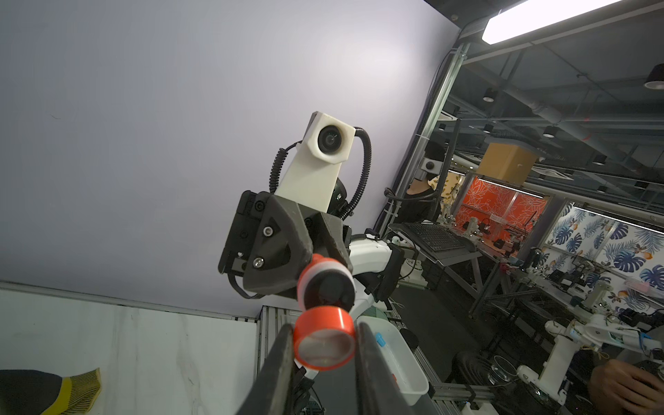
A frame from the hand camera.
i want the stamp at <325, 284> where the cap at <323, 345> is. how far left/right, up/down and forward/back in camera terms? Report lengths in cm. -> Left by 0.0 cm, down by 1.6 cm, back by 1.7 cm.
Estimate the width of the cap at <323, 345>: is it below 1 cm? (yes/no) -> No.
